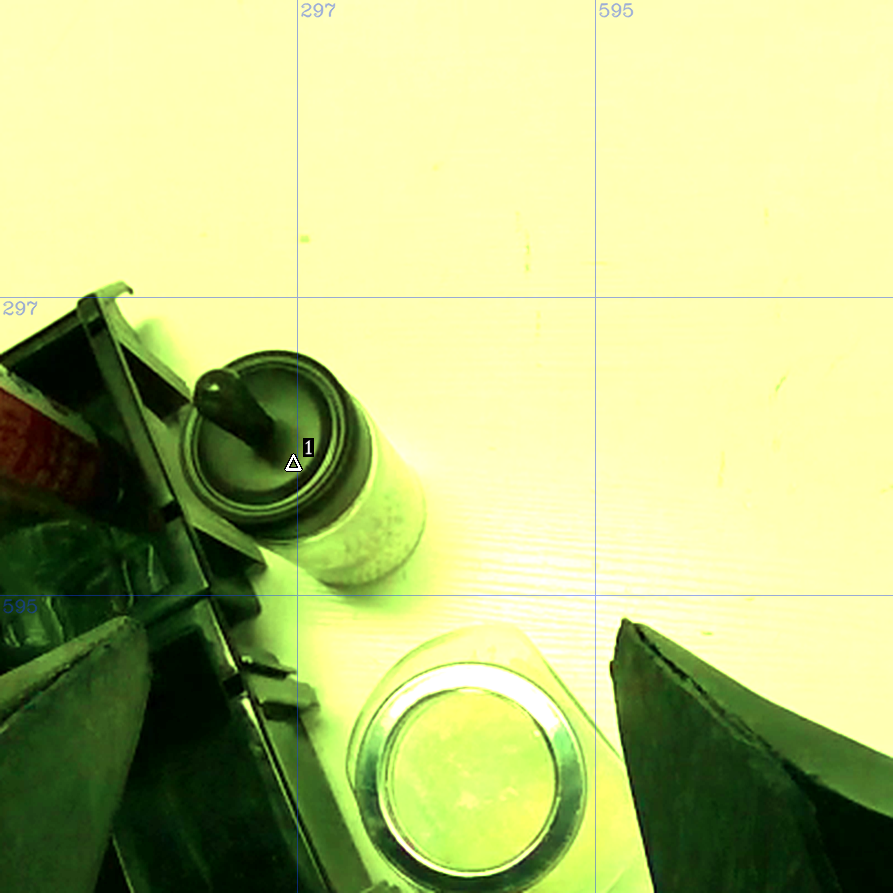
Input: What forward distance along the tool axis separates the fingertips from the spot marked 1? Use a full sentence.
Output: Depth-wise, along the approach, the spot marked 1 lies in front of the fingers by 11.8 cm.
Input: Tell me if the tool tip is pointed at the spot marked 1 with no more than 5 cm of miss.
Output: no
